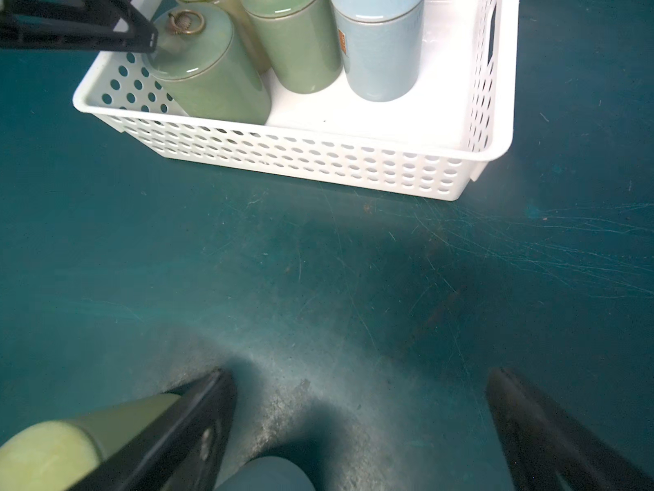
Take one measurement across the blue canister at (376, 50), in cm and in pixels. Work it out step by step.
Actual span ≈ 7.6 cm
Edge pixels: (341, 50), (420, 50)
Span in pixels = 420 - 341 = 79 px
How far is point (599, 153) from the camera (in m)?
0.254
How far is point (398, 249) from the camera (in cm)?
24.7
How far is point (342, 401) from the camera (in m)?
0.214
